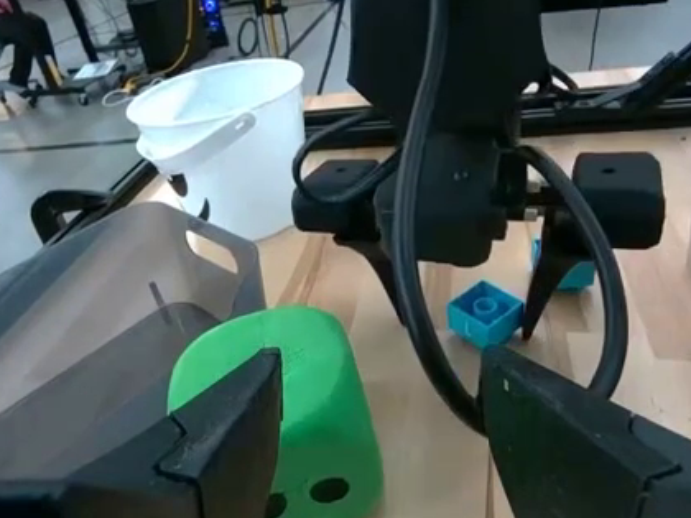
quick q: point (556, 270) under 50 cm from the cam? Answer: yes
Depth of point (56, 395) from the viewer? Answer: 33.2 cm
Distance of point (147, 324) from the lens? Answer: 37.9 cm
